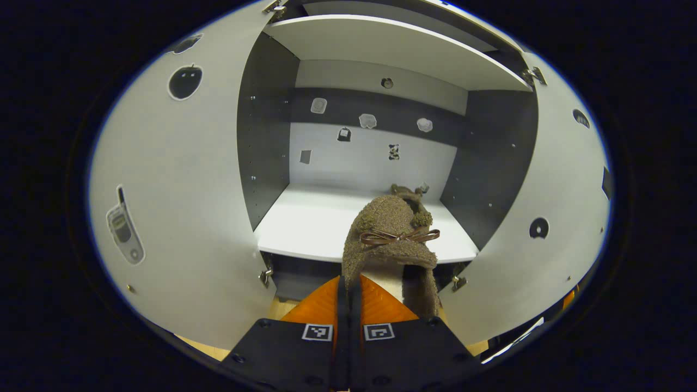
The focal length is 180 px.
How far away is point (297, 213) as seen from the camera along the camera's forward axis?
1.392 feet

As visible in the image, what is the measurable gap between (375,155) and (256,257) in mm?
429

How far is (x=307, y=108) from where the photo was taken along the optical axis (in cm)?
41.0

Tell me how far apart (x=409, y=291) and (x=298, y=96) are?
1.712 feet

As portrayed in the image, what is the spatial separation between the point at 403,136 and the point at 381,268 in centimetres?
41.8

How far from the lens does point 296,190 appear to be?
516 millimetres

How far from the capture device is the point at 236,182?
0.22m

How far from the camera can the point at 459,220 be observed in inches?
17.52

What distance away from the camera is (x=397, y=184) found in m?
0.53

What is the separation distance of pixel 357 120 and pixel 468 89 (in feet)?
1.21

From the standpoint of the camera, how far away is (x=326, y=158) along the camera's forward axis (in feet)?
1.63

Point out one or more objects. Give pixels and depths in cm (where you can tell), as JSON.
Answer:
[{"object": "square black-and-white marker tags", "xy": [317, 332]}, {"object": "stickers", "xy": [368, 121], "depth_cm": 43.0}]

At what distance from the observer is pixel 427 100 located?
1.228 ft

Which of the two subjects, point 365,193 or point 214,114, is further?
point 365,193

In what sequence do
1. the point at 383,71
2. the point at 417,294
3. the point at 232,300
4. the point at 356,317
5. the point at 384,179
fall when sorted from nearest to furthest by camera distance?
1. the point at 356,317
2. the point at 417,294
3. the point at 232,300
4. the point at 383,71
5. the point at 384,179

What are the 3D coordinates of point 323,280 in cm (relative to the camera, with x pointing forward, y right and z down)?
(45.2, -7.1, 27.1)

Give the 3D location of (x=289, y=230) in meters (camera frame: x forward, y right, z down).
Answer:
(0.365, -0.129, 0.080)

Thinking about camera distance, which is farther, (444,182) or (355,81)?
(444,182)
